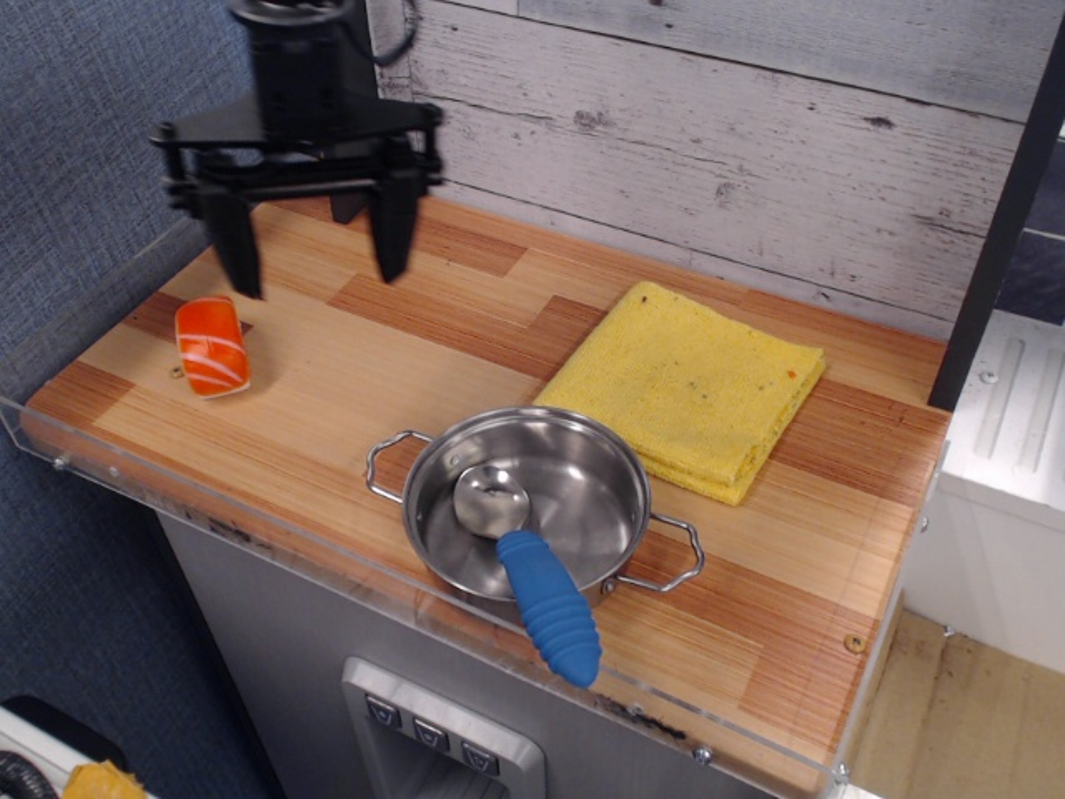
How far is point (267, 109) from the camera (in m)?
0.342
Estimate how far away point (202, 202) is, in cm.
35.7
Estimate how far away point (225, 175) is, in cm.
35.9
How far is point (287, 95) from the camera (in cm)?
34.1
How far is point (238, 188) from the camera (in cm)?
36.0
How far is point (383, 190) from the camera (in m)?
0.373
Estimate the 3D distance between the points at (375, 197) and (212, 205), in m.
0.066
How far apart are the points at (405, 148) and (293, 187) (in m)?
0.043
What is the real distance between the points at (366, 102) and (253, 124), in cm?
4.3
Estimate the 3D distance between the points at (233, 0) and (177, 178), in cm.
6.8
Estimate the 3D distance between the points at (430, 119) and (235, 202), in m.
0.076
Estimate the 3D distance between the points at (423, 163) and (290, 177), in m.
0.049
